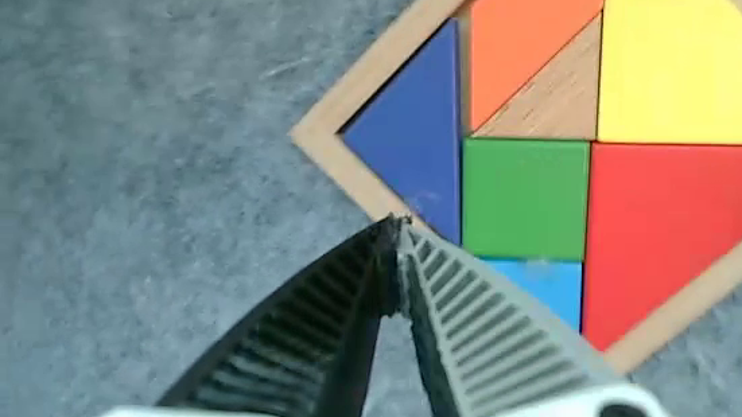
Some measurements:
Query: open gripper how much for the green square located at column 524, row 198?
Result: Something like 3.5 cm.
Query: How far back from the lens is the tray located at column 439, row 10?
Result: It's about 16.8 cm away.
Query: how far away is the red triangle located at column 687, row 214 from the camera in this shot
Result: The camera is 16.9 cm from the red triangle located at column 687, row 214.
